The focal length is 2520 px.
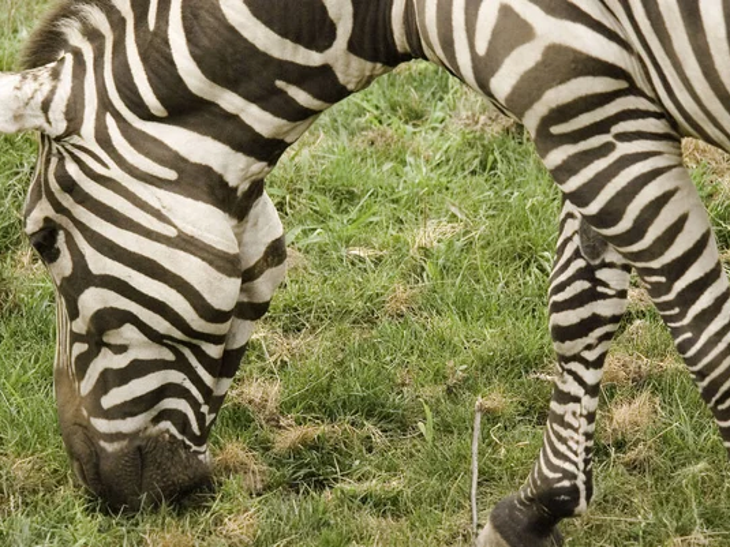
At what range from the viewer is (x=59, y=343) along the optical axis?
29.2ft

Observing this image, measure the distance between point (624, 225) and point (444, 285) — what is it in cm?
484

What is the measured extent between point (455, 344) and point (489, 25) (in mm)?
4434

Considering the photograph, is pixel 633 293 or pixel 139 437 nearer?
pixel 139 437

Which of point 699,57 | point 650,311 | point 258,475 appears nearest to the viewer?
point 699,57

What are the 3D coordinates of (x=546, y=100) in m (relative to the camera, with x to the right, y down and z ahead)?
(0.53, -0.50, 7.32)

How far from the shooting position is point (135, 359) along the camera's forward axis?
863 centimetres

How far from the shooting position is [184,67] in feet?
26.0

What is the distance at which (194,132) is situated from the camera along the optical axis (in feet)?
26.6

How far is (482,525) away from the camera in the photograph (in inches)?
380

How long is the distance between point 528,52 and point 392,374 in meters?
4.27

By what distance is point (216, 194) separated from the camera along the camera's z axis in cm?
824

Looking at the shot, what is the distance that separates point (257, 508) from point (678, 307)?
2488 millimetres

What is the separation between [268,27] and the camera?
310 inches

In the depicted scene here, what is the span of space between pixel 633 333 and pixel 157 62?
4.34 meters

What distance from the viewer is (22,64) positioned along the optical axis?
8.48 metres

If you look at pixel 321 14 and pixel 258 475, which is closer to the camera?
pixel 321 14

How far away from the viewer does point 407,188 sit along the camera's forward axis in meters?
13.7

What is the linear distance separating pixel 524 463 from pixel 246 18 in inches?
120

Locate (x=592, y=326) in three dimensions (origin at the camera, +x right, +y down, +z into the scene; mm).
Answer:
(805, 188, 8911)

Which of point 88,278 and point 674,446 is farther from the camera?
point 674,446

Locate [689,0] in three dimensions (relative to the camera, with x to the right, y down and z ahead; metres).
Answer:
(0.90, -0.75, 6.96)

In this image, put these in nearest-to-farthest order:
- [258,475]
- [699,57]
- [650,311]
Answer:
[699,57] < [258,475] < [650,311]
